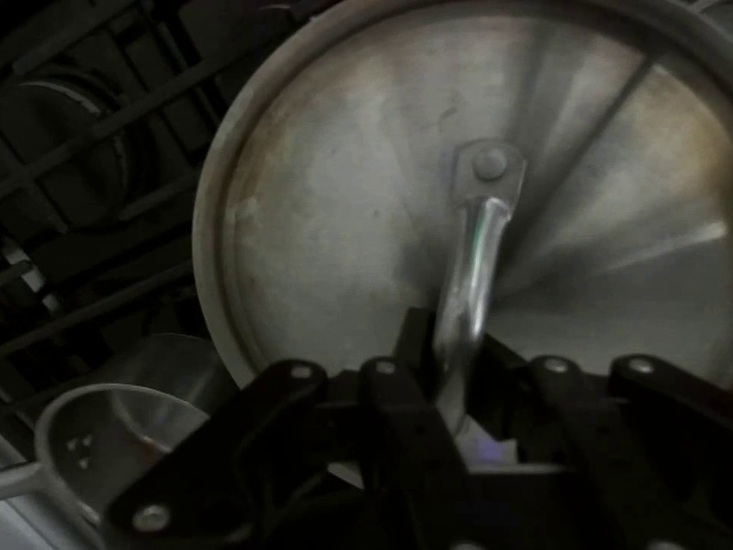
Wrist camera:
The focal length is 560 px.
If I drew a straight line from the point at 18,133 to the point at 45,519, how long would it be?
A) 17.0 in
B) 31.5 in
A
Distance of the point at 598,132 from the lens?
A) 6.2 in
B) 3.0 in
A
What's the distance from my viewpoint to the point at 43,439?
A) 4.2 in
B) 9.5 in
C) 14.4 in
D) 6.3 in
C
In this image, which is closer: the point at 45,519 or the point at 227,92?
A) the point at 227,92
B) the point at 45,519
A
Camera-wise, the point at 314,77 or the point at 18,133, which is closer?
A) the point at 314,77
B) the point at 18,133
A
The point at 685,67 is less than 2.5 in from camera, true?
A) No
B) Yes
A
